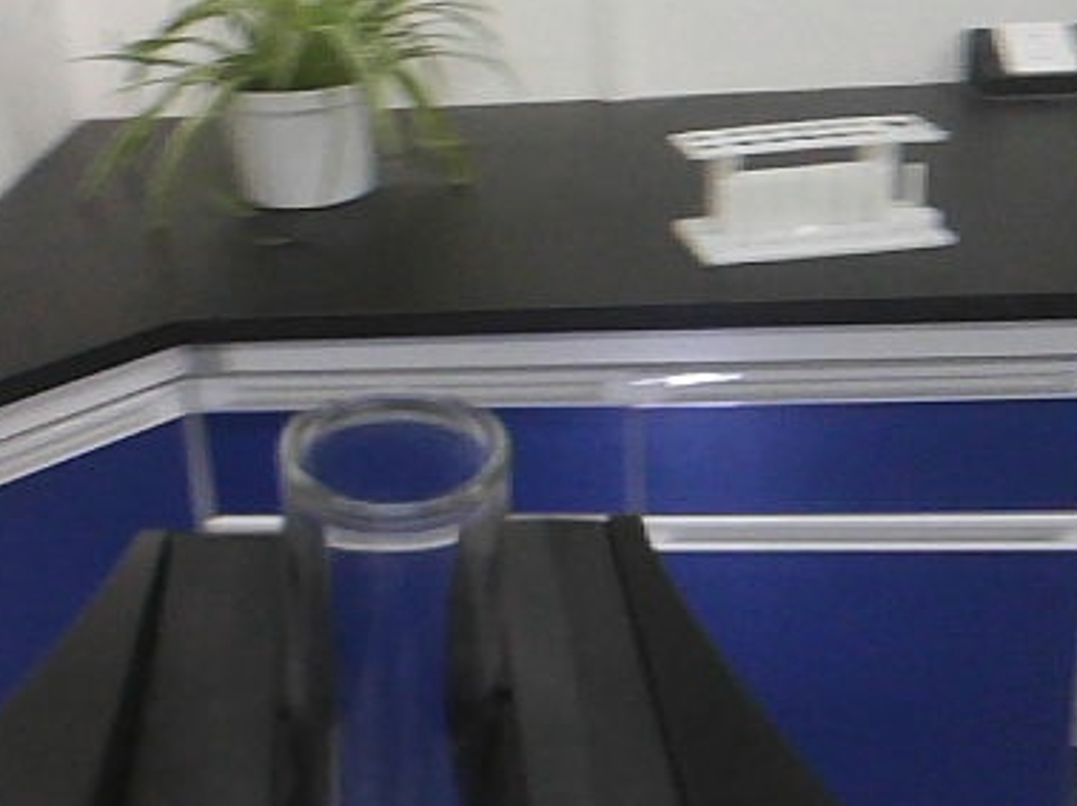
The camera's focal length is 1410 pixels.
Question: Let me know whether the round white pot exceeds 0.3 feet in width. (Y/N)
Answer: Y

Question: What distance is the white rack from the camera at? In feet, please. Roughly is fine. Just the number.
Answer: 4

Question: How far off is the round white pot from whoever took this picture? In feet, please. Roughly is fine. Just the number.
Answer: 5

